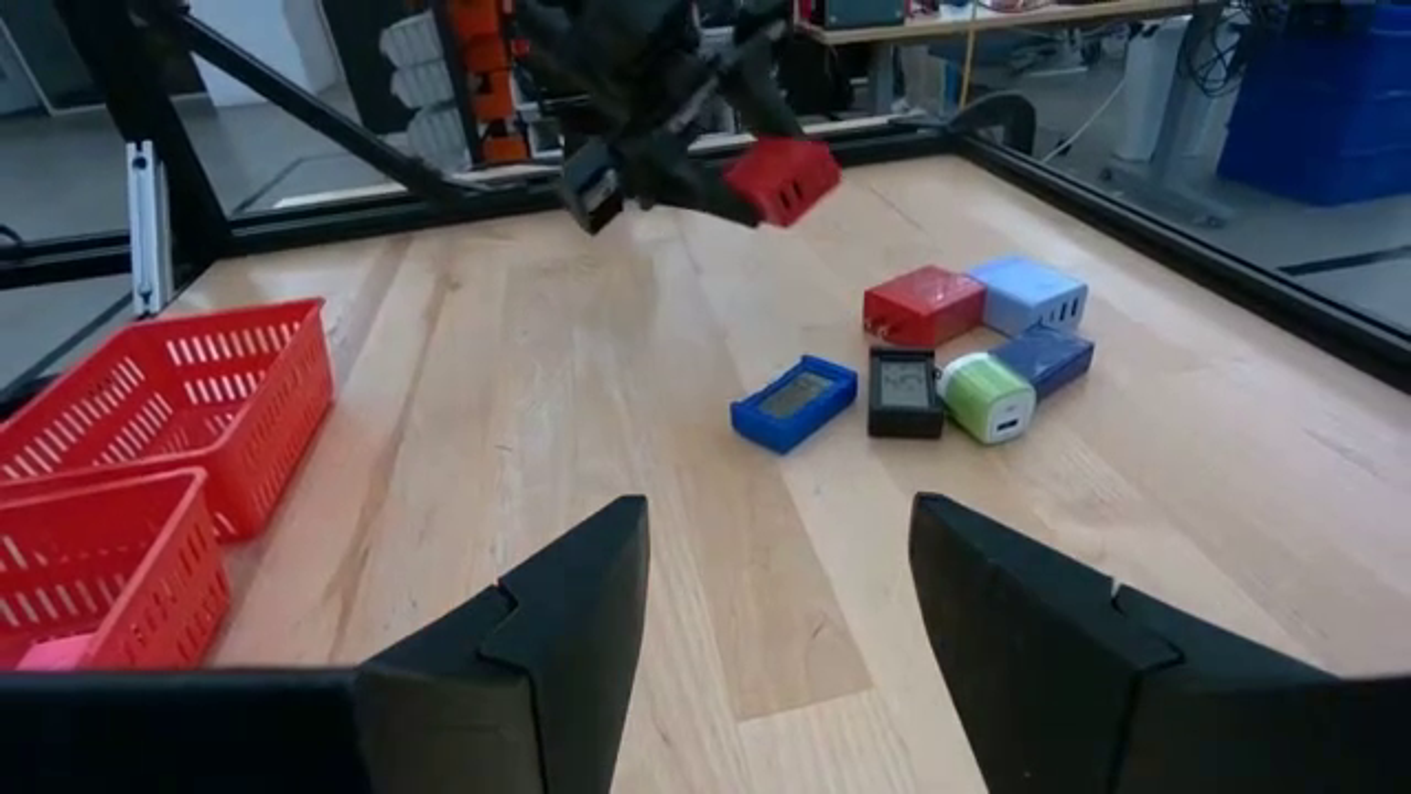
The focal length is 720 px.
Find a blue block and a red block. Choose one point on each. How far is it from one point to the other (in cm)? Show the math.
Blue block: at (1037, 296), depth ≈ 39.3 cm
Red block: at (922, 307), depth ≈ 39.6 cm
Gap across the image ≈ 6.3 cm
Depth gap = 39.6 - 39.3 = 0.3 cm
Straight-line distance = √(gap across the image² + depth gap²) = √(6.3² + 0.3²) = 6.3 cm
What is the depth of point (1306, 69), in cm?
249.9
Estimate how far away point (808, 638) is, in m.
0.253
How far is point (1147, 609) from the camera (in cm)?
6.8
